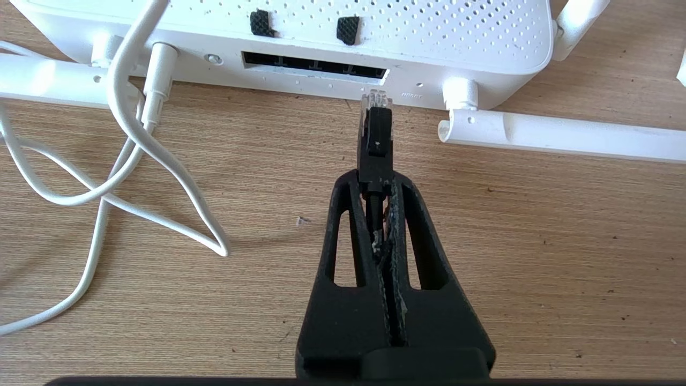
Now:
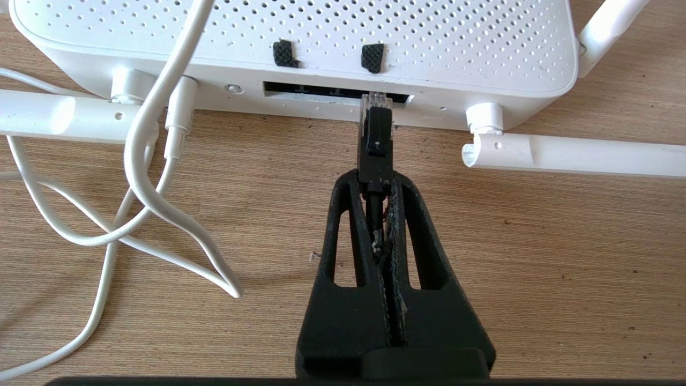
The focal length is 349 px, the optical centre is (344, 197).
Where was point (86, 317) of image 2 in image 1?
[78, 277]
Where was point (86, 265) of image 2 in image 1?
[77, 228]
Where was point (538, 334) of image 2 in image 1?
[520, 297]
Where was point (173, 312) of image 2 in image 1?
[163, 273]
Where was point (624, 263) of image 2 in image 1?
[604, 229]
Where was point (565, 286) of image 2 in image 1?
[546, 251]
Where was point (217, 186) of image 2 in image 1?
[206, 154]
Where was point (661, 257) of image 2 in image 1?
[639, 223]
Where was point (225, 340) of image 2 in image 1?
[214, 300]
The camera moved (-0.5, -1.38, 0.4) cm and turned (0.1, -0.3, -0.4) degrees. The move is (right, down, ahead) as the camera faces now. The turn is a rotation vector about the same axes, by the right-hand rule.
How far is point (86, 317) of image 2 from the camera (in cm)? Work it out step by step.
Same point in image 1: (78, 277)
Lens distortion: small
Without the rotation = (78, 277) rotated by (-0.1, 0.3, 0.4) degrees = (80, 275)
Shift in y = 275 - 317 = -42 px
Pixels from centre = 275 - 197 = 78 px
Depth = (focal length * move down - pixels from centre * move ahead) / shift = (349 * (-1.38) - 78 * 0.4) / (-42) = (-481.62 - 31.2) / (-42) = -512.82 / (-42) = 12.2 cm
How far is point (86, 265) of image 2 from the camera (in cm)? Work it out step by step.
Same point in image 1: (77, 228)
Lens distortion: small
Without the rotation = (77, 228) rotated by (-0.1, 0.3, 0.4) degrees = (80, 227)
Shift in y = 227 - 265 = -38 px
Pixels from centre = 227 - 197 = 30 px
Depth = (focal length * move down - pixels from centre * move ahead) / shift = (349 * (-1.38) - 30 * 0.4) / (-38) = (-481.62 - 12) / (-38) = -493.62 / (-38) = 13.0 cm
